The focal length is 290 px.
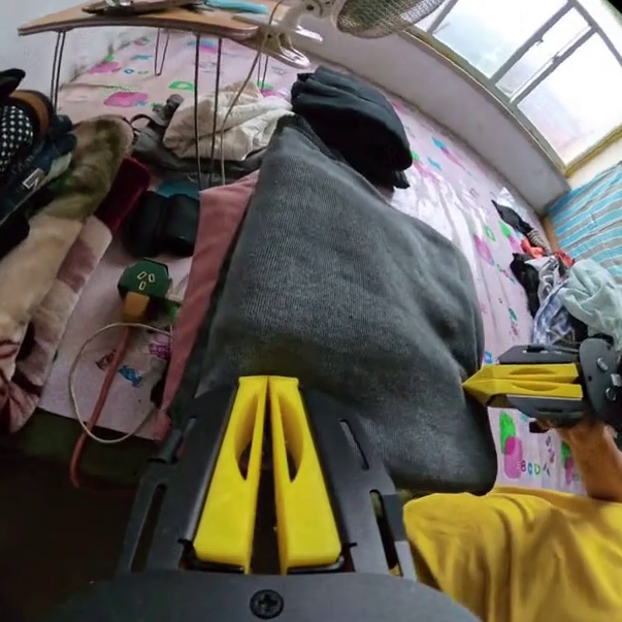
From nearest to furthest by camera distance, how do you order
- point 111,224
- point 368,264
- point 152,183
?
point 368,264 → point 111,224 → point 152,183

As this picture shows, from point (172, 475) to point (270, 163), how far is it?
0.32 metres

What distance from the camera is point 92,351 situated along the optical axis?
17.71 inches

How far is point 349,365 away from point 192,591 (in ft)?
0.69

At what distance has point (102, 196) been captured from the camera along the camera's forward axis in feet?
1.51

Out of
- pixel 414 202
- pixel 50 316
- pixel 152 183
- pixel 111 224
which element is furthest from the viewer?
pixel 414 202

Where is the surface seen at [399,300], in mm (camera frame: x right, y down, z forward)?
(91, -13, 298)

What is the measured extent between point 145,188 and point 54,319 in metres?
0.41

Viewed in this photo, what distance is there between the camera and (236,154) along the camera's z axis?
29.00 inches

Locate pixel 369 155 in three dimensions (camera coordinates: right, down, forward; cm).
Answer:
(23.5, -59.3, 104.6)

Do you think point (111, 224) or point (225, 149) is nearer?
point (111, 224)

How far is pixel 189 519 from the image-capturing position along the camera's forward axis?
5.3 cm

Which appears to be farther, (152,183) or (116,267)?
(152,183)

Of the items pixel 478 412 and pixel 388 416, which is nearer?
pixel 388 416

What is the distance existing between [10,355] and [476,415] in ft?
2.06

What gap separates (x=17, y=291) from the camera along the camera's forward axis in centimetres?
28.4

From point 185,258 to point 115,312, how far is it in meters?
0.20

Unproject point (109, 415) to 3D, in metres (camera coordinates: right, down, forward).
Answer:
(-0.356, 0.170, 0.406)

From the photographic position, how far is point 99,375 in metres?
0.43

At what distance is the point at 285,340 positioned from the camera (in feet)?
0.70

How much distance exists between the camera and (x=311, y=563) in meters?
0.05

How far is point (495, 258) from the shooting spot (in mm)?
1420

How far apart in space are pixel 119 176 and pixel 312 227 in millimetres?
583
